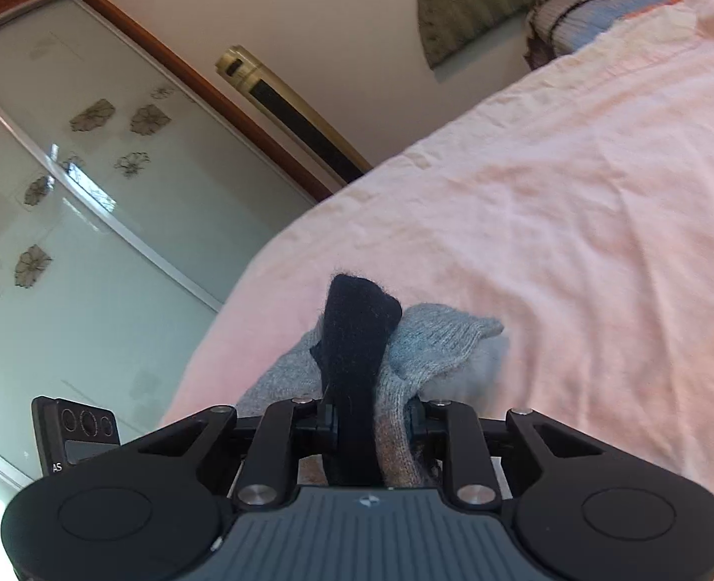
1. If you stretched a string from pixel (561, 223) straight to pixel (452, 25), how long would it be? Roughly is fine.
111 cm
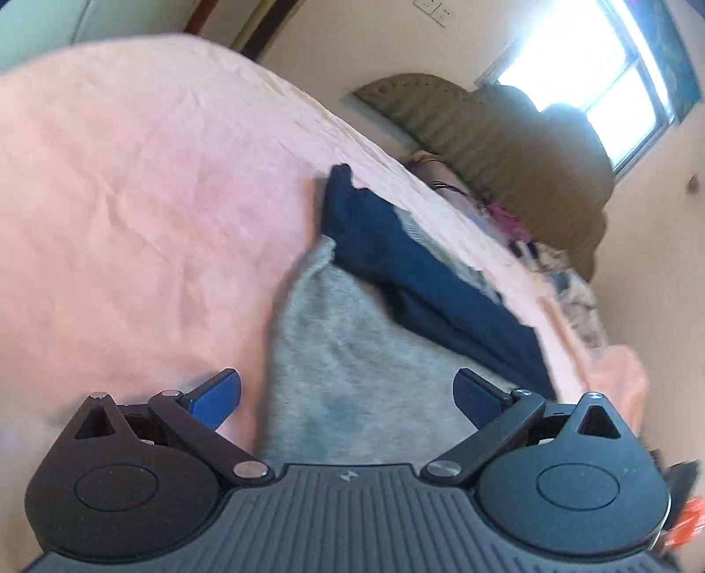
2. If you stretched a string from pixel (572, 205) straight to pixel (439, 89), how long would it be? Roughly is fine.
105 cm
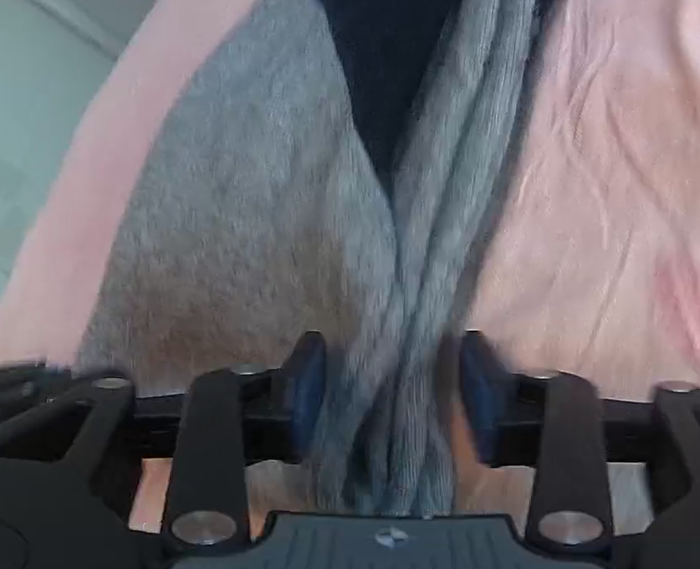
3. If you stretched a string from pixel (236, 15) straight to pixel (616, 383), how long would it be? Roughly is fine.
46 cm
